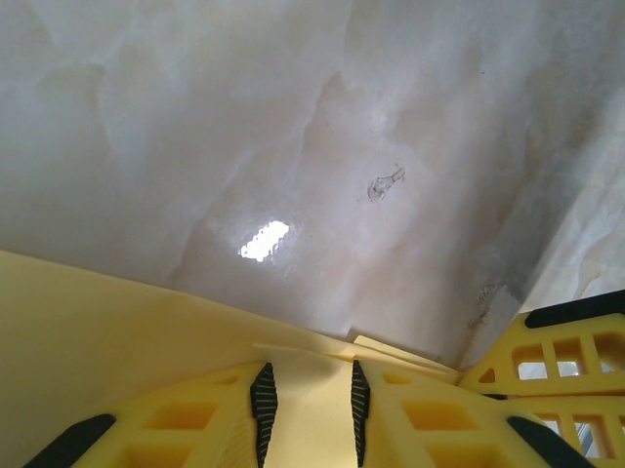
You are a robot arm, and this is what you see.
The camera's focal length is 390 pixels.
Left/right offset of the paper at pixel (98, 331) with respect to the end effector? I need it in inches. Format: JSON Use signs: + is left. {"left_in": 1.5}
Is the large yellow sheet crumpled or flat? It looks mostly flat and smooth.
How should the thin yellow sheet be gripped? Gently, by its edge, without creasing it.
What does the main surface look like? It is a glossy, pale grey and beige surface with a marble-like pattern.
